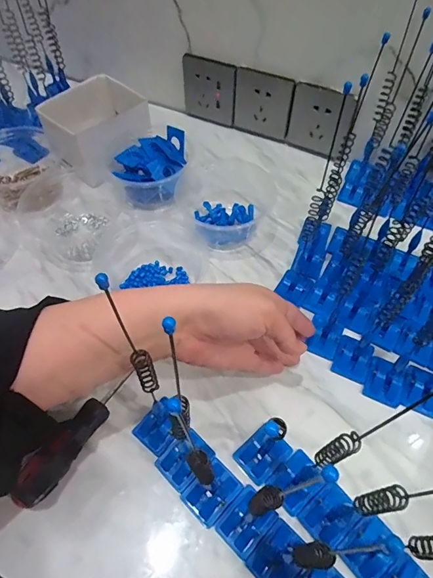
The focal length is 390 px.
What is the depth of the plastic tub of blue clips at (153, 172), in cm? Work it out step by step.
Edges: (167, 126), (167, 203)
Real size ≈ 10.0 cm
Size in the image = 203 - 126 = 77 px
Depth = focal length × real size / size in the image = 390 × 10.0 / 77 = 50.6 cm
